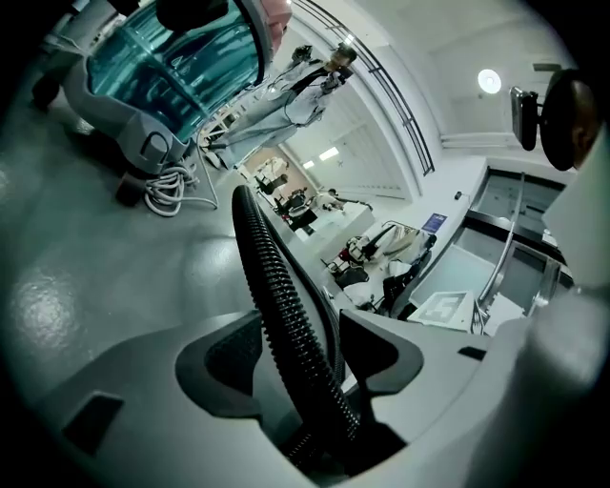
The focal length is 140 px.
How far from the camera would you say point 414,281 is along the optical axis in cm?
161.9

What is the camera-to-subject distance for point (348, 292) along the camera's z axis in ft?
5.681

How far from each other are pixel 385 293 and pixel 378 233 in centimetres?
115.3

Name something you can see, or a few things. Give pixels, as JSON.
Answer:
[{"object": "hose", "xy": [276, 305]}, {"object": "coiled white cord", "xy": [172, 191]}, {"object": "vacuum cleaner", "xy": [181, 57]}]

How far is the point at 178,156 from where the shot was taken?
0.232 metres

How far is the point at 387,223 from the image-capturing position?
8.288ft

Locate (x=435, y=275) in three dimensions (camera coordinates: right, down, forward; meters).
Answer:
(2.133, 0.552, 1.818)

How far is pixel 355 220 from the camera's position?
2.951 m

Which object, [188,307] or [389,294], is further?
[389,294]

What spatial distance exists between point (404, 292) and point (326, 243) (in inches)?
70.09

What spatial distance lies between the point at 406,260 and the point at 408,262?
4.0 cm

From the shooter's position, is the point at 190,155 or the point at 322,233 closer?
the point at 190,155

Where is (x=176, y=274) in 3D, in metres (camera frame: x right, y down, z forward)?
(-0.167, 0.043, 0.152)

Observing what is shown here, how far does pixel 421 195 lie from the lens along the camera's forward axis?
8.327ft

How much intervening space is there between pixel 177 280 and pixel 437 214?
10.613 ft

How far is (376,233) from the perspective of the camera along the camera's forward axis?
96.54 inches

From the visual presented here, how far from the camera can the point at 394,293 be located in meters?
1.590

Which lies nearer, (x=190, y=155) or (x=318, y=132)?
(x=190, y=155)
